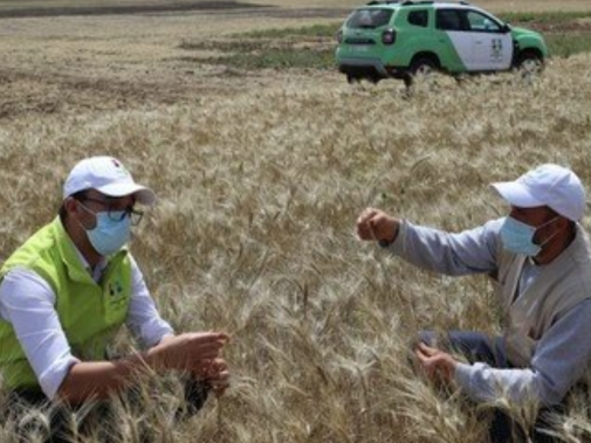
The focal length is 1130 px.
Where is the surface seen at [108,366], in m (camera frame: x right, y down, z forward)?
(-0.68, 0.52, 4.08)

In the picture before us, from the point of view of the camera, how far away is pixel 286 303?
5.01 m

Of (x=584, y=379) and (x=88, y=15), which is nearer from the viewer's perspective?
(x=584, y=379)

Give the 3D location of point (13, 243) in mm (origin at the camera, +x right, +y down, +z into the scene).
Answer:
(-1882, 148, 7563)

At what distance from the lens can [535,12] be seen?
200ft

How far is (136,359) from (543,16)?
180 ft

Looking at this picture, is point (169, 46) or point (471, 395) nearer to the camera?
point (471, 395)

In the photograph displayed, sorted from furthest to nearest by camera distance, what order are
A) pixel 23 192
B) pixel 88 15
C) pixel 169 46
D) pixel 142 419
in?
pixel 88 15 > pixel 169 46 > pixel 23 192 > pixel 142 419

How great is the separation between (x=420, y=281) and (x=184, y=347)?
6.79 ft

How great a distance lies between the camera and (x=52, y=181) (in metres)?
10.3

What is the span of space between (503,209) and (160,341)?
343 centimetres

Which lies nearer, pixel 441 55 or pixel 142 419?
pixel 142 419

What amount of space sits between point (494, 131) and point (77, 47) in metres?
33.3

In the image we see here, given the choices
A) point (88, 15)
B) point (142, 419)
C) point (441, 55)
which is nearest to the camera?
point (142, 419)

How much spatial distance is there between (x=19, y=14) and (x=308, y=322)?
230 ft

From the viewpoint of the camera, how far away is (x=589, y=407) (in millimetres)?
3802

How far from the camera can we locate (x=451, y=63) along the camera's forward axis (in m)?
23.7

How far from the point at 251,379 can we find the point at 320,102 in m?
13.2

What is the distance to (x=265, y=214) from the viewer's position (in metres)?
7.83

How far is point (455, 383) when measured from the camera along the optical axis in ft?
12.8

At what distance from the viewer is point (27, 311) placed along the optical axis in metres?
4.11

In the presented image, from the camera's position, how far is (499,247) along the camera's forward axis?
4.80 meters

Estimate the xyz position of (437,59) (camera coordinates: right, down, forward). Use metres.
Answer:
(2.98, -3.42, 23.61)
